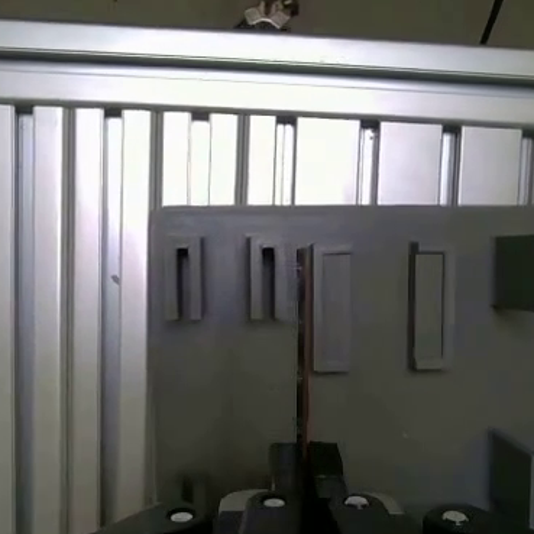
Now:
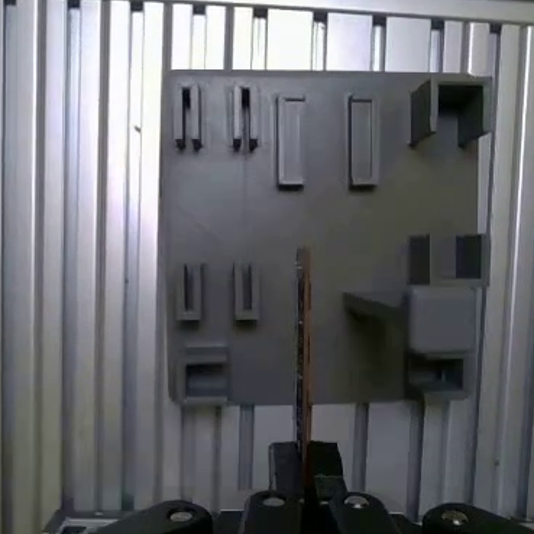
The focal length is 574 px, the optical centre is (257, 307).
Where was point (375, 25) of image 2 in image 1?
[445, 134]
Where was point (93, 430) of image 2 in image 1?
out of view
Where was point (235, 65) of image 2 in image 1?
[251, 192]
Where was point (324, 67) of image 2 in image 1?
[376, 192]
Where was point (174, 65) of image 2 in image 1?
[166, 198]
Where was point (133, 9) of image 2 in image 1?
[108, 115]
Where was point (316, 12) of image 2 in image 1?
[364, 119]
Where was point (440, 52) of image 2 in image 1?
[533, 169]
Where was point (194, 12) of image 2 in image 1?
[193, 118]
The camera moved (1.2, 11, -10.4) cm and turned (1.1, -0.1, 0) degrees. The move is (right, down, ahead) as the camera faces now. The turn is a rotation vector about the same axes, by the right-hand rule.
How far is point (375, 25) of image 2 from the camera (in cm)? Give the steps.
Match in image 1: (445, 134)
Lens distortion: small
Without the rotation = (445, 134) rotated by (-1.1, 0.1, 0) degrees = (445, 146)
Shift in y = 146 − 25 = 121 px
Pixels from centre = 146 − 307 = -161 px
Depth = (focal length × move down − pixels from centre × move ahead) / shift = (574 × 11 − (-161) × (-10.4)) / 121 = (6314 − 1674.4) / 121 = 4639.6 / 121 = 38.3 cm
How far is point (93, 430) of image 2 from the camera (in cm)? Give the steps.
Match in image 1: out of view, so can't triangulate
Depth by eye ≈ 37.9 cm
